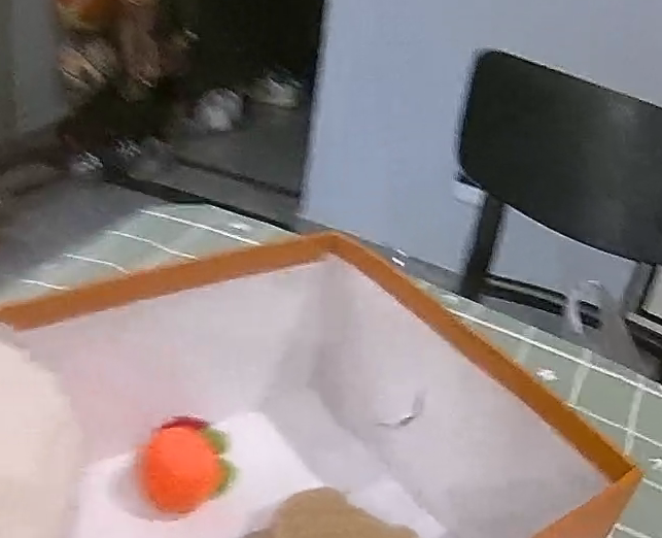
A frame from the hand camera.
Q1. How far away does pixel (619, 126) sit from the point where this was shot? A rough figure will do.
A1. 34 inches.

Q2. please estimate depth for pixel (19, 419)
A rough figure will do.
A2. 12 inches.

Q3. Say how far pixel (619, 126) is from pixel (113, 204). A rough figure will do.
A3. 70 inches.

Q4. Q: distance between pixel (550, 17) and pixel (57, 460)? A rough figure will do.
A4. 66 inches.

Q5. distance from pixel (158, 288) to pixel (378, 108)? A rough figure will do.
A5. 68 inches.

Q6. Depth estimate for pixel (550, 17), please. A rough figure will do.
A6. 67 inches.

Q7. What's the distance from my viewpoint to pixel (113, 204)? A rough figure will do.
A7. 92 inches.

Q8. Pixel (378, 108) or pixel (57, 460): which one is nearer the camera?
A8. Pixel (57, 460).

